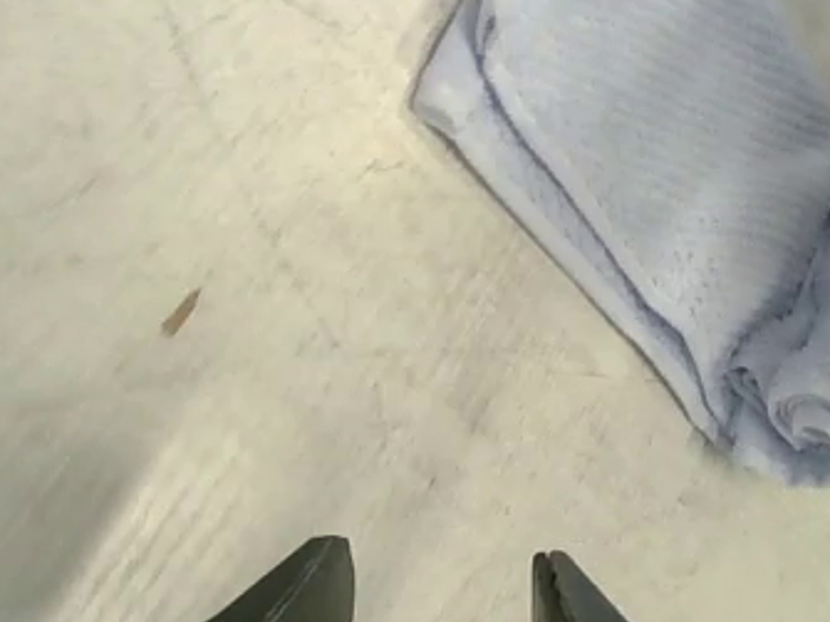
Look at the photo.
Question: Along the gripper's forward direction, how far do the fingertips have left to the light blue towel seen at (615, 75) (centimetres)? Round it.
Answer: 18

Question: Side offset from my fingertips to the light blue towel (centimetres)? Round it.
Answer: right 4

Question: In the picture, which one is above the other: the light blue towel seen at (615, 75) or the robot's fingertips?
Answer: the light blue towel seen at (615, 75)

